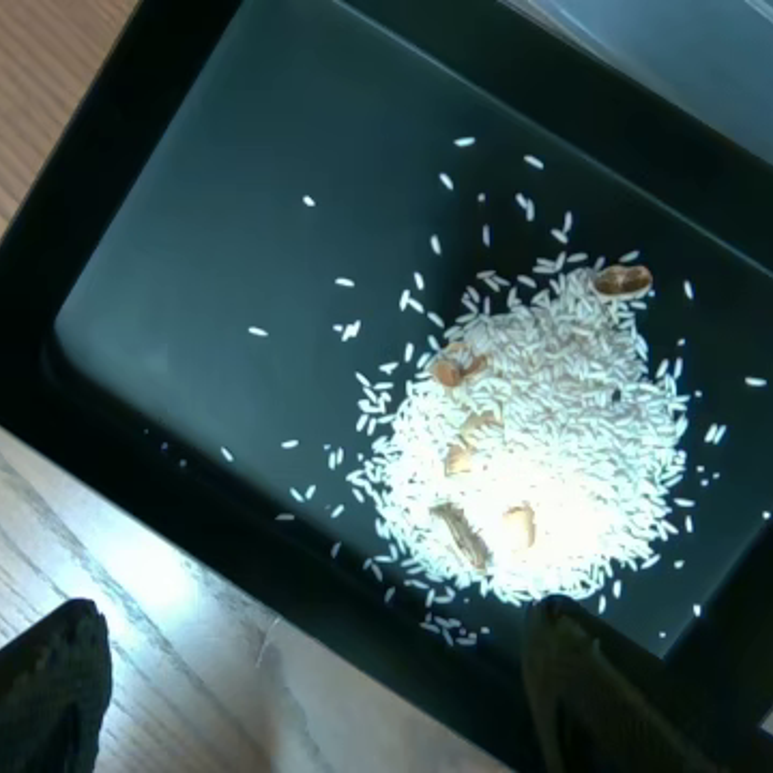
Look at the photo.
**What lateral offset do the fingertips have to make up to be aligned with the black tray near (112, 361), in cm? Reply in plain English.**
7.2cm to the left, approximately.

